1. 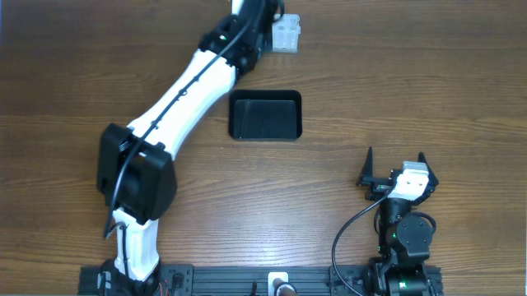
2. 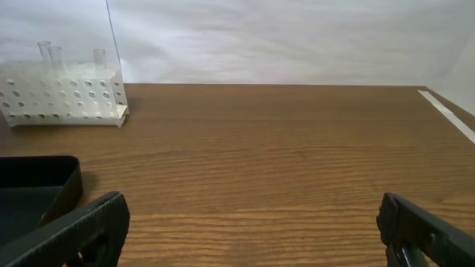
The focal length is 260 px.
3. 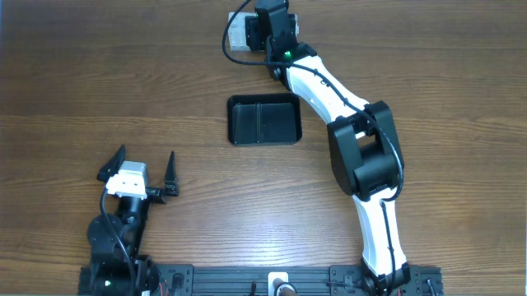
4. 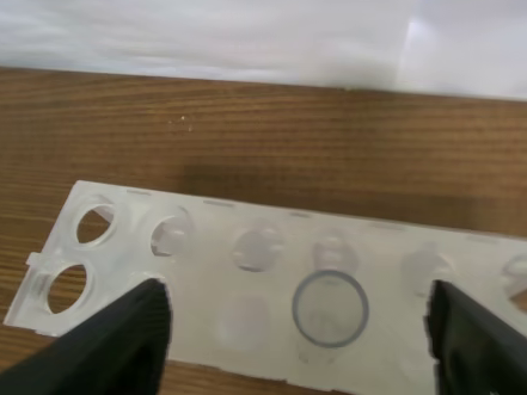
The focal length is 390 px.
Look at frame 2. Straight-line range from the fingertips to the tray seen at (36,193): 34.7 centimetres.
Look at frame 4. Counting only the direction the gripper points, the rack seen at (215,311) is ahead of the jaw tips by 1.9 centimetres.
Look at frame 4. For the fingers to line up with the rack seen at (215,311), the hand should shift 2.7 centimetres to the left.
